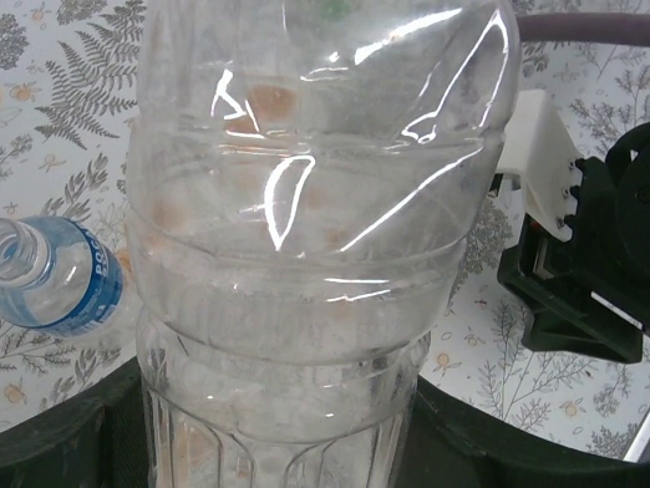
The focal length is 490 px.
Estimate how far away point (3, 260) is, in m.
0.222
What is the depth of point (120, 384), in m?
0.115
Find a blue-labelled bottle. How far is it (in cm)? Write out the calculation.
Location: (57, 280)
Opposite edges: (31, 328), (59, 217)
Size in the image = √((59 - 31)² + (328 - 217)²) = 114 px
Physical size ≈ 6.0 cm
Depth = focal length × physical size / size in the image = 490 × 6.0 / 114 = 25.8 cm
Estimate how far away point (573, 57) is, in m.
0.415
